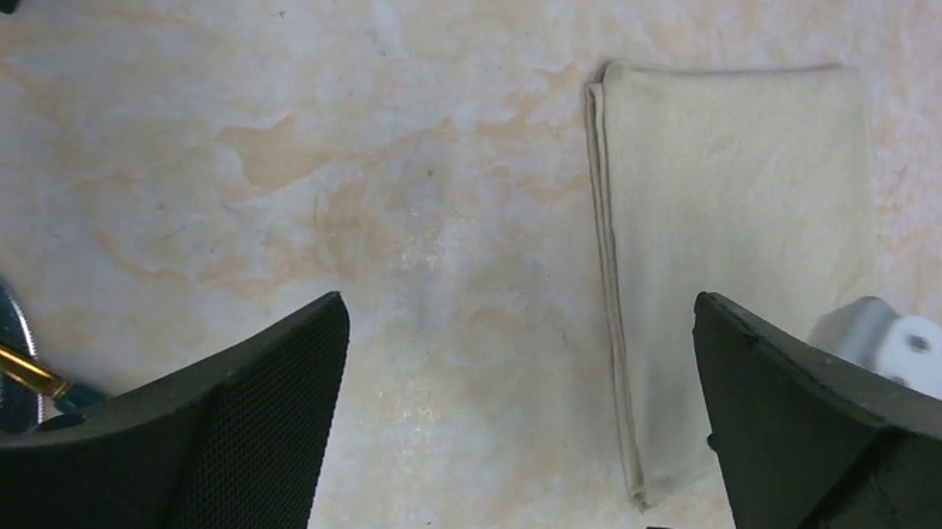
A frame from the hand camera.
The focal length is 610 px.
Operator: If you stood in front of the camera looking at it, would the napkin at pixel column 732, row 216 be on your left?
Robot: yes
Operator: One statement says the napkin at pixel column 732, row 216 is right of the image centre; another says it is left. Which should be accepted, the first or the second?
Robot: the first
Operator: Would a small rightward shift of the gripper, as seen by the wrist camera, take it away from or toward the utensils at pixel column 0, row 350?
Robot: away from
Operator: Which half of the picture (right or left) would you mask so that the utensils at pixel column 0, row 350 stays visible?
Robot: right
